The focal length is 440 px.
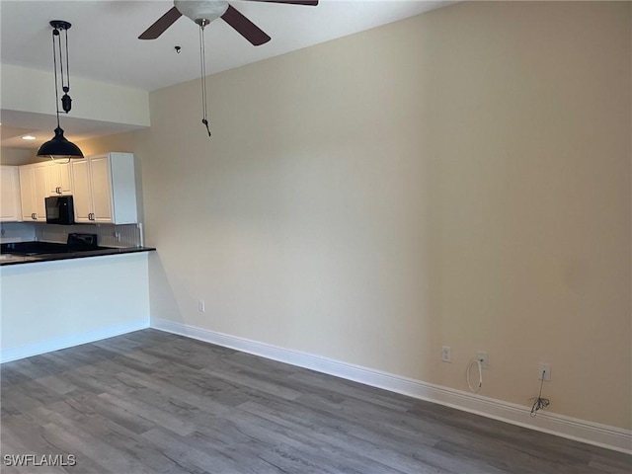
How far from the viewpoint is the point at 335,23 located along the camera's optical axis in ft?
10.3

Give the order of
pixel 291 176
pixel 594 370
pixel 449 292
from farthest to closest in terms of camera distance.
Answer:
pixel 291 176
pixel 449 292
pixel 594 370

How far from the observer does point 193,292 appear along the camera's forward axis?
189 inches

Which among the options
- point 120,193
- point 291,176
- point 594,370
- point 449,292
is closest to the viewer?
point 594,370

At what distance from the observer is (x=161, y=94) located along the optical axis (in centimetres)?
484

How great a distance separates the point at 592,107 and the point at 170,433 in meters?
3.20

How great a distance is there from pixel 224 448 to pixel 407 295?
5.26ft

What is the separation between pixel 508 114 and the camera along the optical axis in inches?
107

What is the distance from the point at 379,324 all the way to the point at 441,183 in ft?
3.87

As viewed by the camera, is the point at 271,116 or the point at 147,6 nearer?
the point at 147,6

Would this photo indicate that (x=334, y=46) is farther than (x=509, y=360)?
Yes

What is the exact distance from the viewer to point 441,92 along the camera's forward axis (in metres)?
2.99

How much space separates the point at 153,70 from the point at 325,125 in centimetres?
184

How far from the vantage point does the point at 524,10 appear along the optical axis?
2623 millimetres

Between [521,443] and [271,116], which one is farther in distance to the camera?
[271,116]

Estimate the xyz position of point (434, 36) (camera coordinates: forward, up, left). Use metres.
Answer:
(2.98, 1.37, -0.81)

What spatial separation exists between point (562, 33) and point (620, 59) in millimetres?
352

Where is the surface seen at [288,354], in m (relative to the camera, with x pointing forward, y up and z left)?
(4.00, -1.07, 0.25)

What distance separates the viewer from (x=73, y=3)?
273 centimetres

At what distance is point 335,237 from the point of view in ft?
11.8

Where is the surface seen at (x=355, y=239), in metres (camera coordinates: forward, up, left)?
(3.47, -0.02, -0.31)

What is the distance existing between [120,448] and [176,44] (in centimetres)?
293

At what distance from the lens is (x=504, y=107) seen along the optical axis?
2742 millimetres
